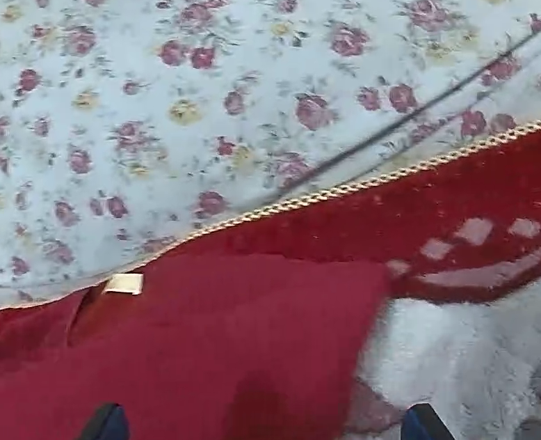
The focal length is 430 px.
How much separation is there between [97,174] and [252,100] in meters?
0.161

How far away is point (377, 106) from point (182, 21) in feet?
0.575

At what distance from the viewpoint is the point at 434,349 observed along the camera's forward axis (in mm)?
192

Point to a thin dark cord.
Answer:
(473, 76)

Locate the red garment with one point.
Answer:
(167,370)

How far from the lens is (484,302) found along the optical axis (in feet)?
0.655

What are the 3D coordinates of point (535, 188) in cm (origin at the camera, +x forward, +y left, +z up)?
(24.5, -17.5, 2.8)

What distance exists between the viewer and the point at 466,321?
19.6 centimetres

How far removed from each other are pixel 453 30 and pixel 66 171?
0.357 m

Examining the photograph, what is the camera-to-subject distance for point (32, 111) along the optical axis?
1.236ft

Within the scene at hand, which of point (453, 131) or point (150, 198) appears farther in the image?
point (150, 198)

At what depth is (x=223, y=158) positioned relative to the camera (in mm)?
340

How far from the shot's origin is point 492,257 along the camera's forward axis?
22.2cm

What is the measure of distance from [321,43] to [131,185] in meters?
0.201

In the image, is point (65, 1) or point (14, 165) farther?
point (14, 165)

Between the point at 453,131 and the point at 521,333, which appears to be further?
the point at 453,131

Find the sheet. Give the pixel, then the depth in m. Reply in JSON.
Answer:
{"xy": [201, 21], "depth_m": 0.325}

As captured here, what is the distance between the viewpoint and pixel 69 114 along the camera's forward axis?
36.7cm

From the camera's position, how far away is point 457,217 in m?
0.262

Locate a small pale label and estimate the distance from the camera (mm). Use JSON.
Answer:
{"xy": [124, 285], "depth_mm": 352}

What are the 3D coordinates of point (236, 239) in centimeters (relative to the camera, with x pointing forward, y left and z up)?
(34.4, 2.8, -1.6)
